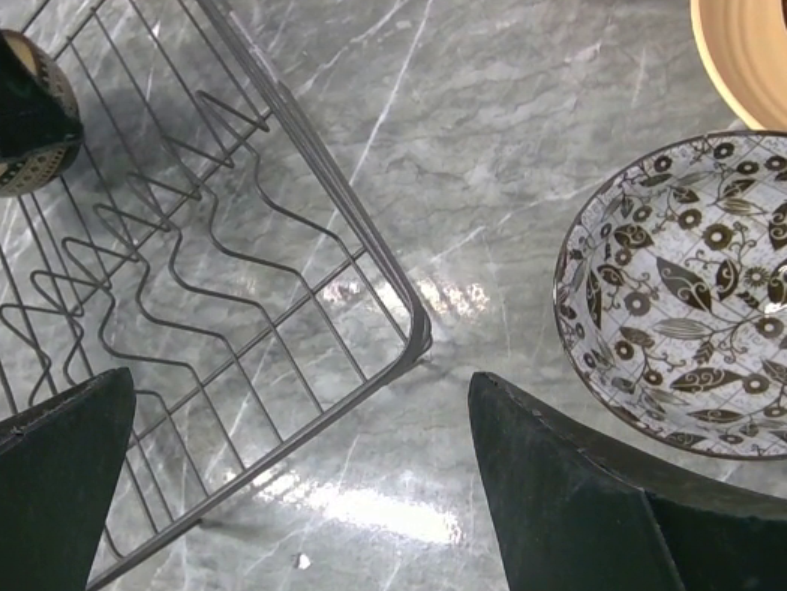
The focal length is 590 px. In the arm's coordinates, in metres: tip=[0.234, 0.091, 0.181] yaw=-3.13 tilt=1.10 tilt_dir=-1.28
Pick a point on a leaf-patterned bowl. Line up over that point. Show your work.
Leaf-patterned bowl: pixel (682, 299)
Spot straight below the gripper: (478, 394)
Gap right in the image ~ 0.092 m
Gap up in the image ~ 0.040 m
Image right, in the arm's axes = (cos(yaw), sin(yaw)) = (cos(-3.13), sin(-3.13)) = (-1.000, -0.012)
Image up, in the arm's axes = (-sin(yaw), cos(yaw)) = (0.012, -1.000)
Move = gap right * image right + gap up * image up = 0.092 * (-1.000, -0.012) + 0.040 * (0.012, -1.000) = (-0.092, -0.041) m
Target = tip + move = (0.234, 0.091) + (-0.092, -0.041) = (0.142, 0.050) m
Distance to move = sqrt((-0.092)**2 + (-0.041)**2) = 0.101 m
Lined up already (within 0.02 m)? 0.101 >= 0.02, so no
